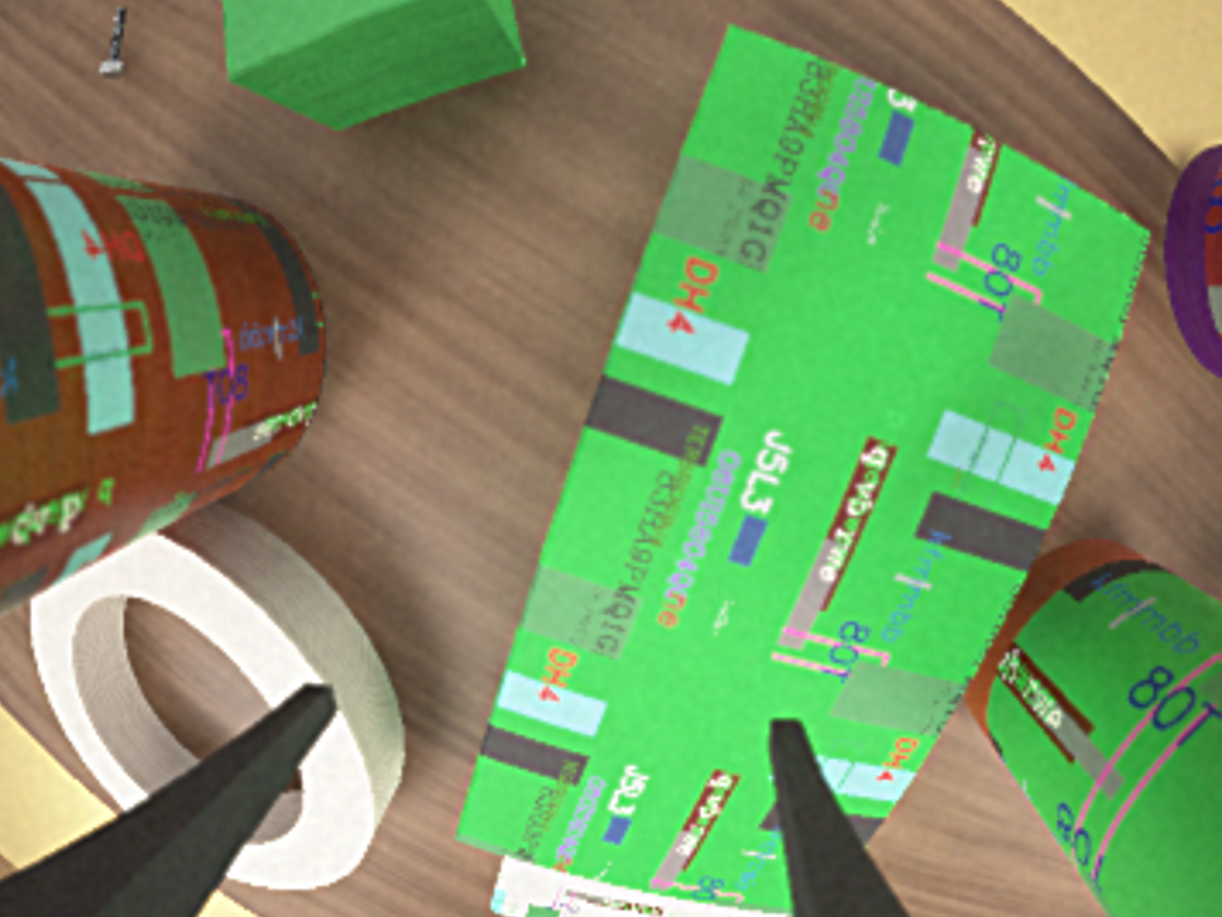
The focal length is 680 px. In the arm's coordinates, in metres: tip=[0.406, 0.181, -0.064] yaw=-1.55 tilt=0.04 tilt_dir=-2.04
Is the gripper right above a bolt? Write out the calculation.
Bolt: at (118, 66)
Going straight down, the gripper lands at: (564, 628)
Error right in the image: about -0.120 m
Error up in the image: about 0.122 m
Image right, in the arm's axes = (cos(yaw), sin(yaw)) = (cos(-1.55), sin(-1.55)) = (0.021, -1.000)
Image up, in the arm's axes = (-sin(yaw), cos(yaw)) = (1.000, 0.021)
Move = error right * image right + error up * image up = -0.120 * (0.021, -1.000) + 0.122 * (1.000, 0.021) = (0.119, 0.123) m
New position = tip + move = (0.406, 0.181) + (0.119, 0.123) = (0.525, 0.304) m
Length of the move = sqrt(0.119^2 + 0.123^2) = 0.171 m
Lined up (within 0.02 m)? 0.171 >= 0.02, so no
